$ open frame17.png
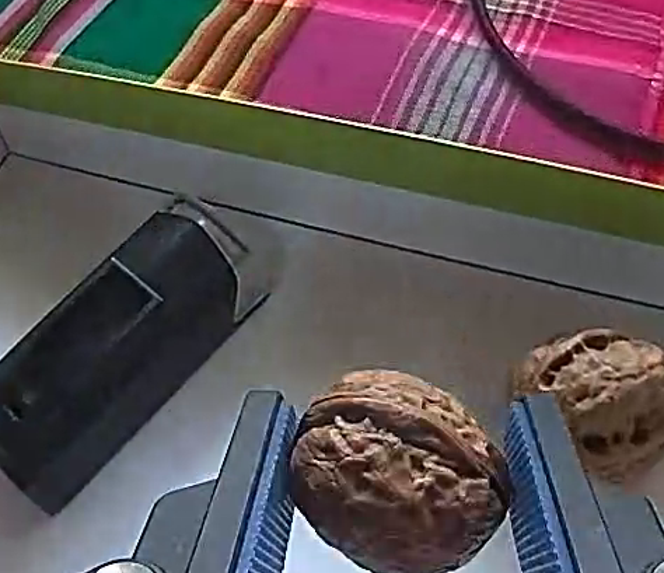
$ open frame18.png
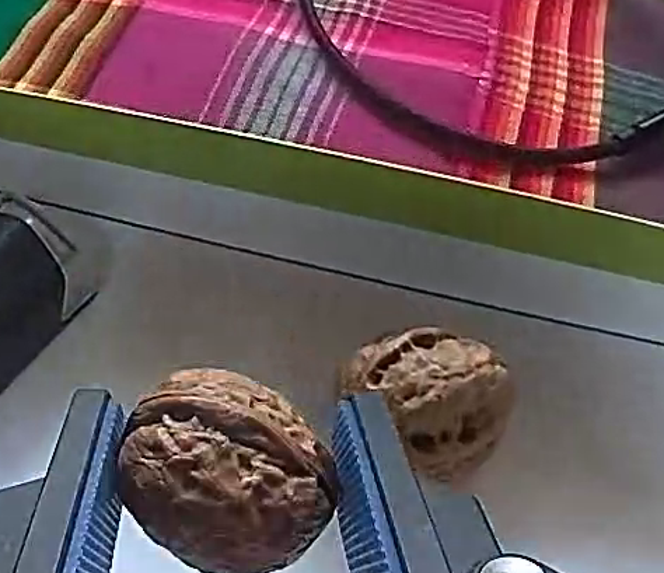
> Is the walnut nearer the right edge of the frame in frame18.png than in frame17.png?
no
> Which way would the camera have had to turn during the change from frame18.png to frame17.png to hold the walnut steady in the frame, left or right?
right
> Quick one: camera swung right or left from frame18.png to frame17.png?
left
